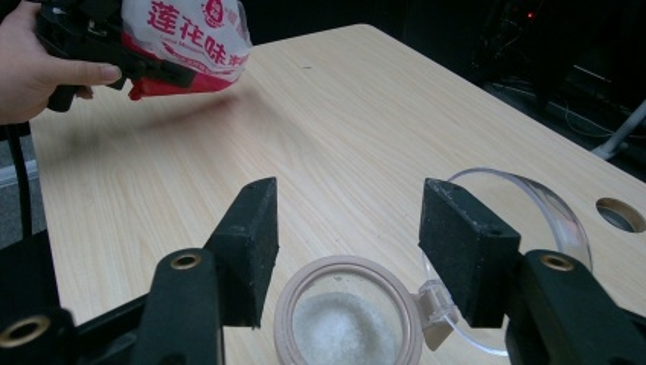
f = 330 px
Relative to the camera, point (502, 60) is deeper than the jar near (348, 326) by 153 cm.
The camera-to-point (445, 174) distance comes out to 39 cm.
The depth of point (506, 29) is 172 cm.
